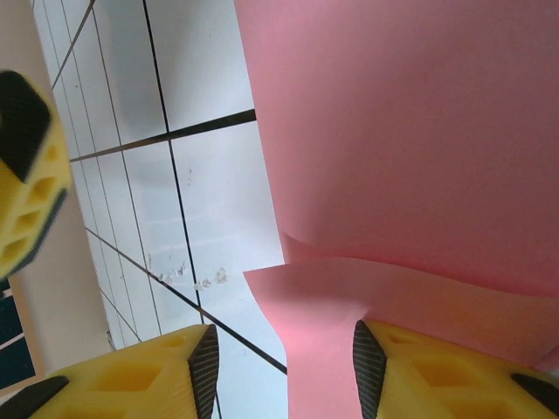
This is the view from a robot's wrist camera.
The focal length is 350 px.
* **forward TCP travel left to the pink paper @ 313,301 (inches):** 0.7
